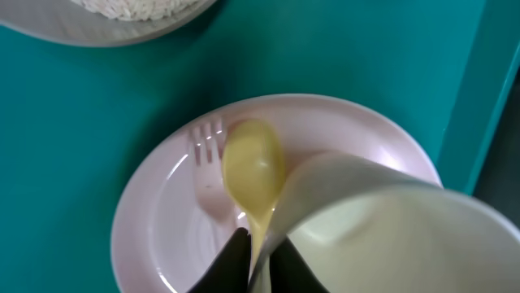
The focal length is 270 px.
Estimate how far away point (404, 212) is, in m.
0.119
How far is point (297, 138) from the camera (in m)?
0.138
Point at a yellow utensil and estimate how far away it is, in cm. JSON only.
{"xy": [253, 163], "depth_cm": 13.3}
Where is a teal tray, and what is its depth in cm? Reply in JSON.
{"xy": [416, 58], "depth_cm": 13.5}
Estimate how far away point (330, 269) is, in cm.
12.8
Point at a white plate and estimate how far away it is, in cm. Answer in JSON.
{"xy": [165, 251], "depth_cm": 15.7}
